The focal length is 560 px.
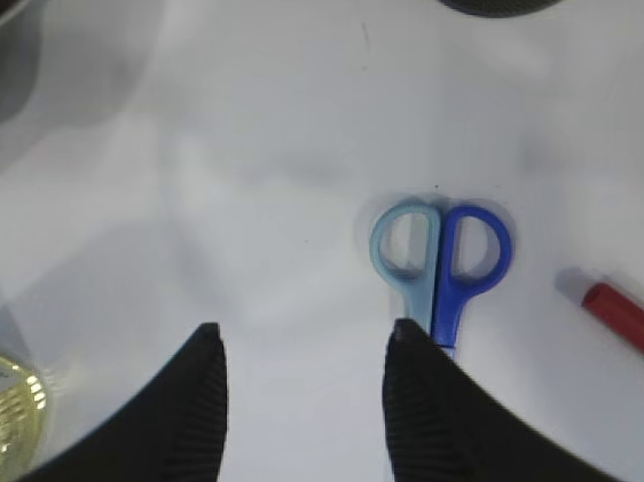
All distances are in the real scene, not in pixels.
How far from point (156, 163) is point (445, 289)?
0.129m

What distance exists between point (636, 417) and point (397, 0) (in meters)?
0.182

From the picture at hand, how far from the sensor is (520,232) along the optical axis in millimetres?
217

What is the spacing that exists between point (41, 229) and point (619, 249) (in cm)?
23.6

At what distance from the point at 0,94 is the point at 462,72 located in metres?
0.197

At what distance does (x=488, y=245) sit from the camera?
0.219 meters

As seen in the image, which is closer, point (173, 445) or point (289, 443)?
point (173, 445)

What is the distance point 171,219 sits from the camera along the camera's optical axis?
0.778ft

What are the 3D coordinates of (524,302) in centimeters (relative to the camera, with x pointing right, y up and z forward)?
(7.7, -2.4, 22.0)

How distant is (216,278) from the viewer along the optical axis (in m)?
0.237

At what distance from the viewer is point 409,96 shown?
0.716 ft

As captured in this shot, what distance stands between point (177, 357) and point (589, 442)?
18.4 cm

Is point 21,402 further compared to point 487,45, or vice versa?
point 21,402

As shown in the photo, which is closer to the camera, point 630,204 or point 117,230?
point 630,204

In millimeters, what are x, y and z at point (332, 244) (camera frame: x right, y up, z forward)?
(4, -1, 228)

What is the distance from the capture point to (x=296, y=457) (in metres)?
0.240

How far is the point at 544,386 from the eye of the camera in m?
0.222

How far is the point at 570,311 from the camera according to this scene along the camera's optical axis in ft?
0.714

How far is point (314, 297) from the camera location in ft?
0.760

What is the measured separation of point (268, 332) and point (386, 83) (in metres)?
0.112

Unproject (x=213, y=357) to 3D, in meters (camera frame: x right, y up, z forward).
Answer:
(-0.020, -0.021, 0.102)

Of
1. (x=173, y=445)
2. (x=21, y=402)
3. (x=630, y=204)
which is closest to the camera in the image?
(x=173, y=445)

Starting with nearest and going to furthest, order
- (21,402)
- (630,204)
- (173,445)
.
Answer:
1. (173,445)
2. (630,204)
3. (21,402)
